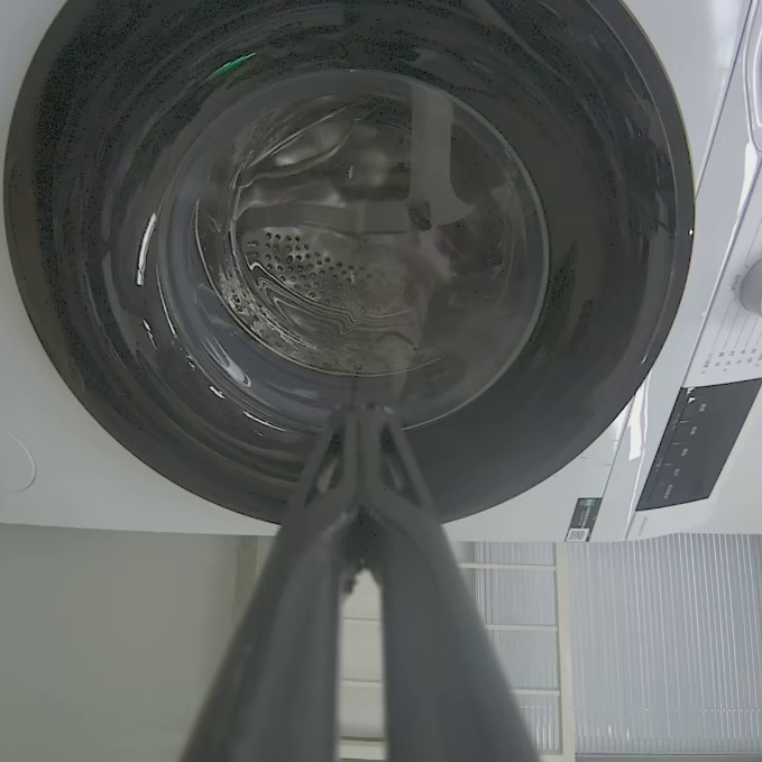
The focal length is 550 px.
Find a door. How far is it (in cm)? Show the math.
Pixel: (107, 327)
Opposite edges: (11, 262), (689, 262)
Span in pixels = 689 - 11 = 678 px
Actual span ~ 49.4 cm
Depth = focal length * actual span / span in pixels = 550 * 49.4 / 678 = 40.1 cm
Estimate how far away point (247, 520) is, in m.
0.601
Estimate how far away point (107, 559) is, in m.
0.990
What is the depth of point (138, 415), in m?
0.485
